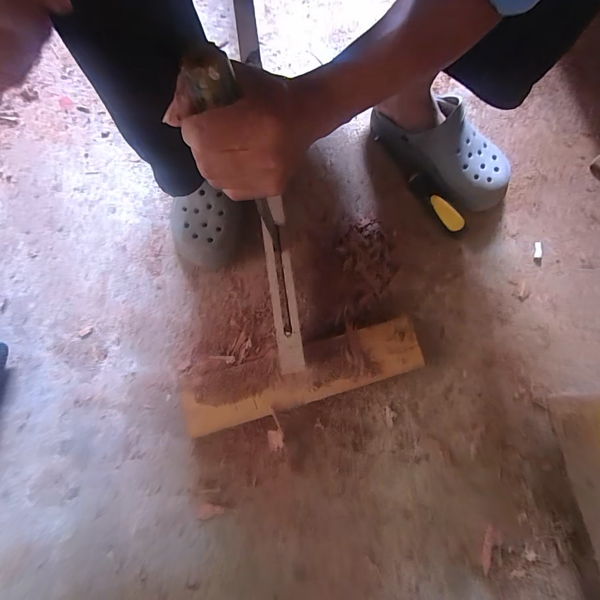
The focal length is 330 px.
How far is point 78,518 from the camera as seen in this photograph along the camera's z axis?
1.542ft

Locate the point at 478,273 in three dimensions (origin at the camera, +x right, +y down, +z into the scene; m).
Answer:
(0.302, -0.045, 0.551)

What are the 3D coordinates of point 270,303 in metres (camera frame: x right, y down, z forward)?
(-0.048, 0.006, 0.528)

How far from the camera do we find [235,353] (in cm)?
50.8

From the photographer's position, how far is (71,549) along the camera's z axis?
46.4 centimetres

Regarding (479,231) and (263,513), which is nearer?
(263,513)

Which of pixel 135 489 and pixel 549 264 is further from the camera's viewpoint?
pixel 549 264

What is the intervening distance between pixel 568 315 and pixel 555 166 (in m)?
0.274

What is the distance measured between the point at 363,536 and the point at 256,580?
16.2 centimetres

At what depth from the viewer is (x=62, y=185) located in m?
0.562

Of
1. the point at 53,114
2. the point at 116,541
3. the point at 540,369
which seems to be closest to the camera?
the point at 116,541

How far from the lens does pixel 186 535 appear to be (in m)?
0.467

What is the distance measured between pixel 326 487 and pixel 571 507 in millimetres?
362

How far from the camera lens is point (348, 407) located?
503mm

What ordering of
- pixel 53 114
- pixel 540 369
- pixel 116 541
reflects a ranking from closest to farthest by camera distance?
pixel 116 541 → pixel 540 369 → pixel 53 114

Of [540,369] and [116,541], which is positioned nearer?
[116,541]

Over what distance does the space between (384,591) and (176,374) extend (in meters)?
0.434

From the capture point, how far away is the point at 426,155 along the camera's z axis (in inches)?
21.87

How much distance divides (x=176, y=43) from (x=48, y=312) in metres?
0.446

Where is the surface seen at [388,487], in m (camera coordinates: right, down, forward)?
(0.133, 0.281, 0.488)

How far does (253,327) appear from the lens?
1.706 feet

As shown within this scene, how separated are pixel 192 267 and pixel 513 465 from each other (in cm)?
59.4

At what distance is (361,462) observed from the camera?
493 mm
